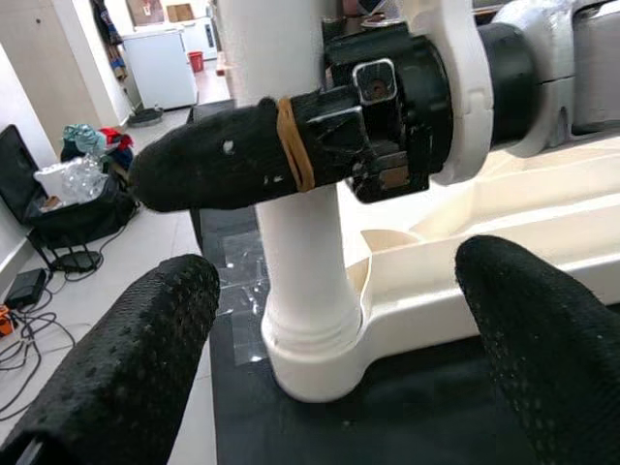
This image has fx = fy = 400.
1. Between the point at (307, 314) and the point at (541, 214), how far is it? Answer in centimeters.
~23.0cm
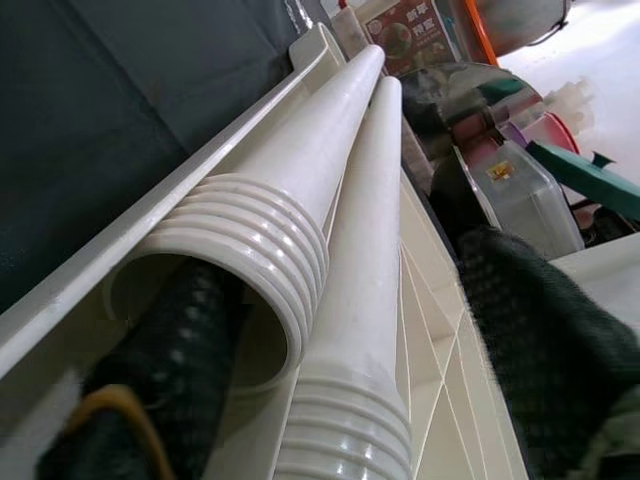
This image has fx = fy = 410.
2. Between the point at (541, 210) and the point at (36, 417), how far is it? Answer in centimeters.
~97.3cm
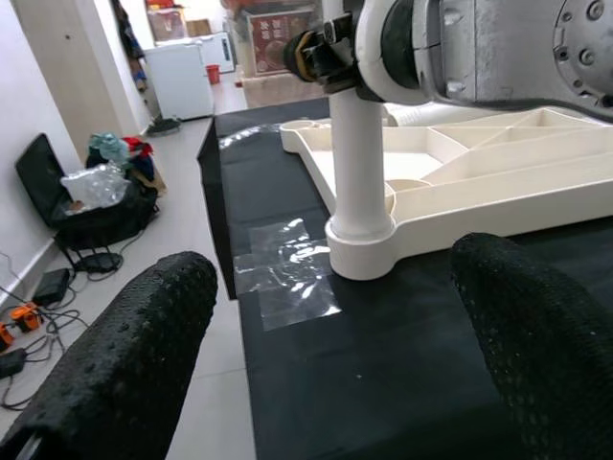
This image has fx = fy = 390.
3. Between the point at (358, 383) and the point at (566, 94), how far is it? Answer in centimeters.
~18.4cm
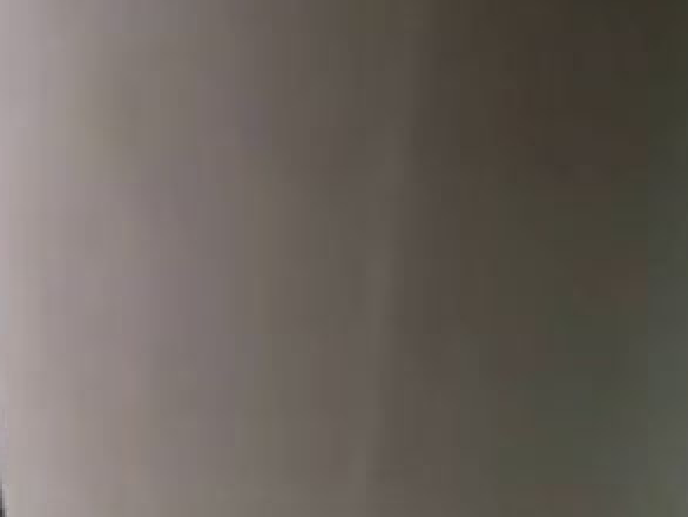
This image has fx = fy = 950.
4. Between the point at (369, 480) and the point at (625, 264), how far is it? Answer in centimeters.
~1.6cm
